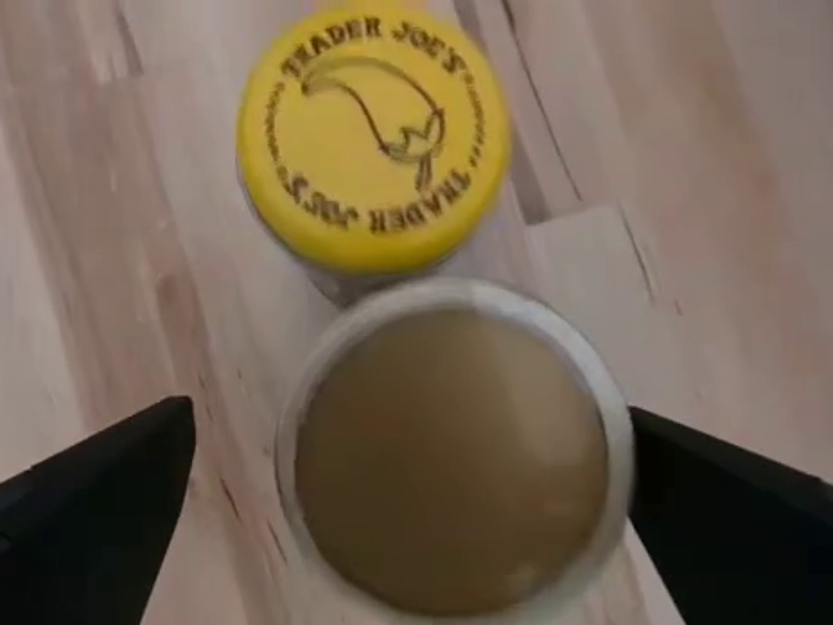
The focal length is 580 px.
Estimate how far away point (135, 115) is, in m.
0.214
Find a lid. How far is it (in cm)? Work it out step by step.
Pixel: (372, 117)
Edge pixels: (237, 139), (508, 139)
Span in the image = 508 - 237 = 271 px
Actual span ≈ 4.7 cm
Distance = focal length × actual span / span in the image = 580 × 4.7 / 271 = 10.1 cm
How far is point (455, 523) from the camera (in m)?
0.092
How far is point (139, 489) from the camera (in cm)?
8.3
